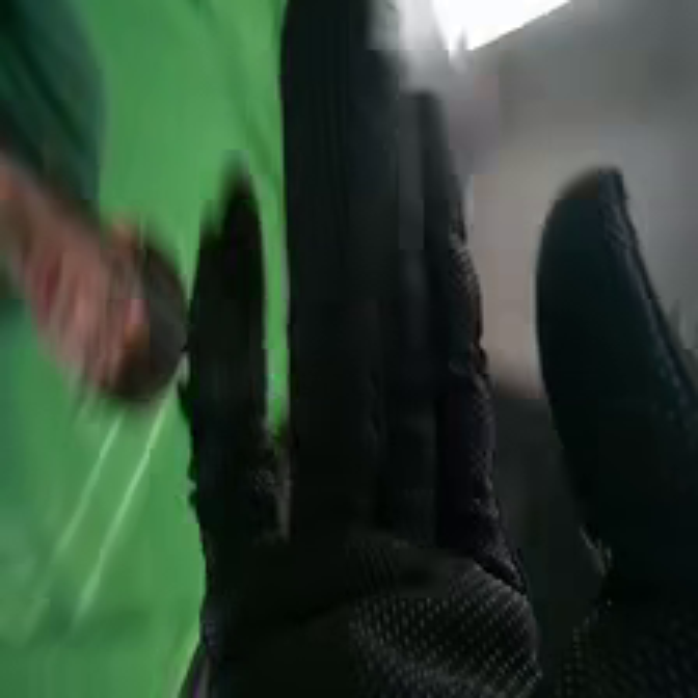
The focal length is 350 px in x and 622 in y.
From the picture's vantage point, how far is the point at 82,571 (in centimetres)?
116.1

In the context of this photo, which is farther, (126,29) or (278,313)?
(278,313)

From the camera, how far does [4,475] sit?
1.00 m

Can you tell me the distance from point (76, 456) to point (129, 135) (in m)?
0.60

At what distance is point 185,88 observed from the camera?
1072 mm

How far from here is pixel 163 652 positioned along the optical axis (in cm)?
131.6

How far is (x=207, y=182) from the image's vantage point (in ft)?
3.73

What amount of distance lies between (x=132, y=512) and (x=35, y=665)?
0.34 m

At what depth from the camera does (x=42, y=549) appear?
108.8 centimetres

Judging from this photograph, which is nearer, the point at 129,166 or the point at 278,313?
the point at 129,166

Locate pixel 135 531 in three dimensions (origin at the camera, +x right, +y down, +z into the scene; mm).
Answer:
(-777, 373, 1251)

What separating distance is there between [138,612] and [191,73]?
3.521 feet

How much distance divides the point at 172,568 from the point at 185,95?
96.1 cm

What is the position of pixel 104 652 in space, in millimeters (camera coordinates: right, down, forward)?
(-862, 599, 1211)

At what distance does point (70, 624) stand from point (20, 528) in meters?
0.24

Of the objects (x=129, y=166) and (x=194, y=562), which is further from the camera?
(x=194, y=562)

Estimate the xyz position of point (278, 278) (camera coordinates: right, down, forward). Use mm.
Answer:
(-293, -151, 1401)

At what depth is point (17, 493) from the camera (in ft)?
3.38

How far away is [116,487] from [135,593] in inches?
9.41

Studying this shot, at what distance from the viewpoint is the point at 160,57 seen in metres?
1.02

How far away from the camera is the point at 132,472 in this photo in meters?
1.23
